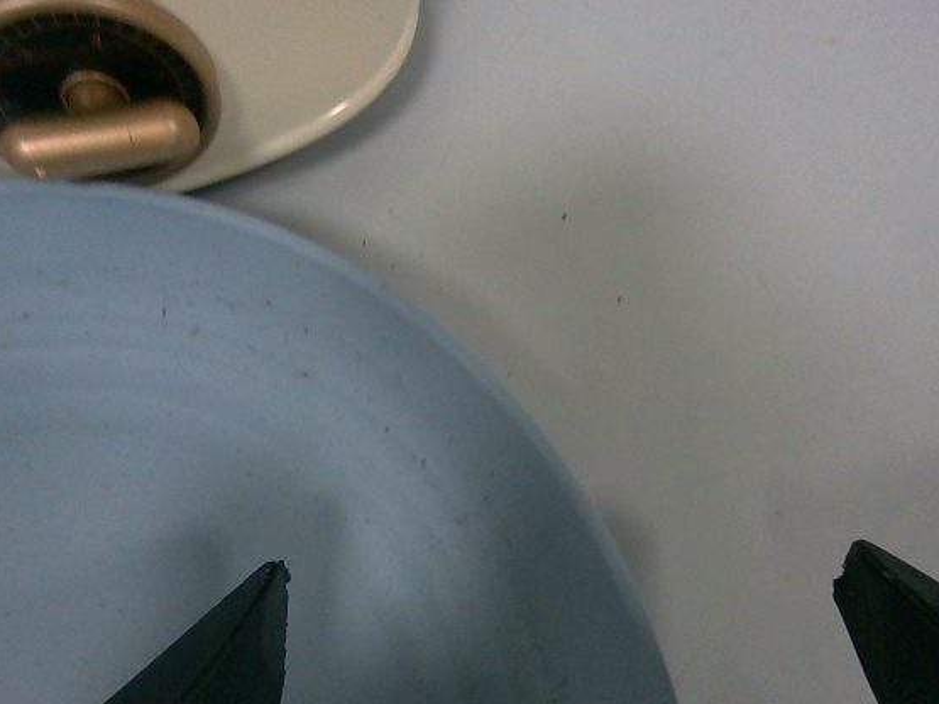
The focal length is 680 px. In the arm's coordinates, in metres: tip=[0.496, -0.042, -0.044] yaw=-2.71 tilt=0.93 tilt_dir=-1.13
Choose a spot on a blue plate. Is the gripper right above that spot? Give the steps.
Blue plate: pixel (195, 440)
Where the gripper would land: (529, 577)
Gap right in the picture ≈ -0.062 m
Gap up in the picture ≈ 0.026 m
Picture right, in the arm's axes = (cos(yaw), sin(yaw)) = (cos(-2.71), sin(-2.71)) = (-0.908, -0.418)
Picture up, in the arm's axes = (-sin(yaw), cos(yaw)) = (0.418, -0.908)
Move = gap right * picture right + gap up * picture up = -0.062 * (-0.908, -0.418) + 0.026 * (0.418, -0.908) = (0.067, 0.002) m
New position = tip + move = (0.496, -0.042) + (0.067, 0.002) = (0.563, -0.040) m
Distance to move = sqrt(0.067^2 + 0.002^2) = 0.067 m
Lined up (within 0.02 m)? 0.067 >= 0.02, so no
